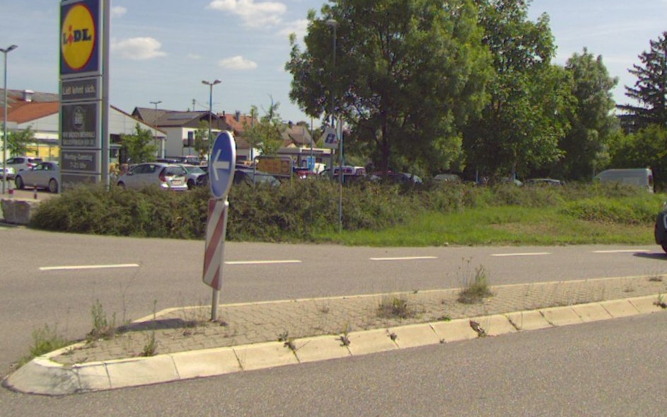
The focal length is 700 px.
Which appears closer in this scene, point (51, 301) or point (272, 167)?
point (51, 301)

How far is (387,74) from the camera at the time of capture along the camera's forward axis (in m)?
21.4

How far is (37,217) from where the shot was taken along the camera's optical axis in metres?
16.7

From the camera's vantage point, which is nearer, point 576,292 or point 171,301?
point 171,301

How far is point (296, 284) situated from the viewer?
9.29 m

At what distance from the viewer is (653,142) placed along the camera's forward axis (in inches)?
2391

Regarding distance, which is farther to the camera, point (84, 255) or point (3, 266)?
point (84, 255)

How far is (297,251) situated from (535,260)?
4.36m

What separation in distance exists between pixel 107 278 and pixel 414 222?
1116 cm

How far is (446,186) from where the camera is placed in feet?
74.8

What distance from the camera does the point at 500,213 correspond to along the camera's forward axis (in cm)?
2176

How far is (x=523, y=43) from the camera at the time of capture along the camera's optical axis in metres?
30.7

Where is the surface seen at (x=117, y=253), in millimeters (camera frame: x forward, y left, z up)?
(11748, 3674, -741)

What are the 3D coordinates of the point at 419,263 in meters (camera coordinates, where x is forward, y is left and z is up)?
(12.13, -1.49, -0.90)

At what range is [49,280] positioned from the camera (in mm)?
8920

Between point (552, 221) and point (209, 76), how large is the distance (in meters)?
24.2

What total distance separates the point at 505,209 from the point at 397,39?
243 inches

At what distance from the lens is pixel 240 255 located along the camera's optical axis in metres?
12.3

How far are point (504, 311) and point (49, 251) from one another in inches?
319

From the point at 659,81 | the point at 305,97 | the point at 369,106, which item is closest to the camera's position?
the point at 305,97

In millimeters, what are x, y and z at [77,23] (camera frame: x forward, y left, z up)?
(18368, 6882, 4767)

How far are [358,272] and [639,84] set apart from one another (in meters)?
77.1

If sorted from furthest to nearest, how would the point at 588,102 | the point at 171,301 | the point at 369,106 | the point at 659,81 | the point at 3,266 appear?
1. the point at 659,81
2. the point at 588,102
3. the point at 369,106
4. the point at 3,266
5. the point at 171,301
